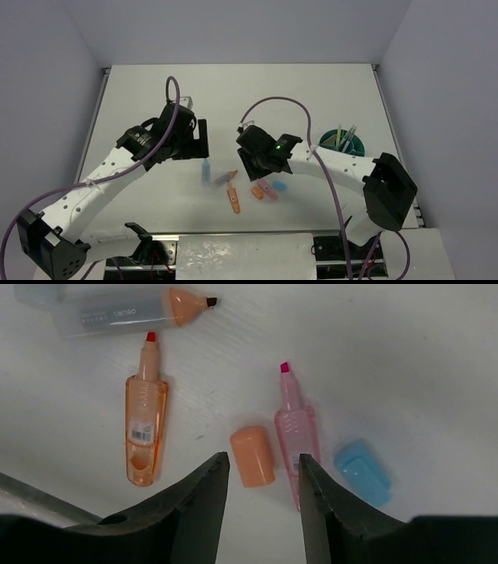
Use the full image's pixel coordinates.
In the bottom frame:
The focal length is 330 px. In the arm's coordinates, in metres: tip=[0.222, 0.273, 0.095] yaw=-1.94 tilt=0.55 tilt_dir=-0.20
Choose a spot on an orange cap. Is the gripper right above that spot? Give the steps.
Orange cap: at (252, 458)
Going straight down, the gripper lands at: (277, 413)
Offset right in the picture ≈ -0.016 m
Offset up in the picture ≈ -0.030 m
Picture right, in the arm's axes = (cos(yaw), sin(yaw)) = (cos(-1.94), sin(-1.94)) = (-0.361, -0.933)
Picture up, in the arm's axes = (-sin(yaw), cos(yaw)) = (0.933, -0.361)
Move = offset right · picture right + offset up · picture up = -0.016 · (-0.361, -0.933) + (-0.030) · (0.933, -0.361) = (-0.022, 0.026) m
Target = tip + move = (0.222, 0.273) + (-0.022, 0.026) = (0.200, 0.299) m
Length of the move = √((-0.022)² + 0.026²) = 0.034 m
Lined up (within 0.02 m)? 0.034 ≥ 0.02, so no
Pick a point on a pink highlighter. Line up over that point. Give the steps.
Pink highlighter: at (294, 435)
Going straight down, the gripper lands at: (277, 413)
Offset right in the picture ≈ 0.012 m
Offset up in the picture ≈ -0.014 m
Picture right, in the arm's axes = (cos(yaw), sin(yaw)) = (cos(-1.94), sin(-1.94)) = (-0.361, -0.933)
Picture up, in the arm's axes = (-sin(yaw), cos(yaw)) = (0.933, -0.361)
Move = offset right · picture right + offset up · picture up = 0.012 · (-0.361, -0.933) + (-0.014) · (0.933, -0.361) = (-0.017, -0.006) m
Target = tip + move = (0.222, 0.273) + (-0.017, -0.006) = (0.205, 0.267) m
Length of the move = √((-0.017)² + (-0.006)²) = 0.018 m
Already lined up (within 0.02 m)? 0.018 < 0.02, so yes
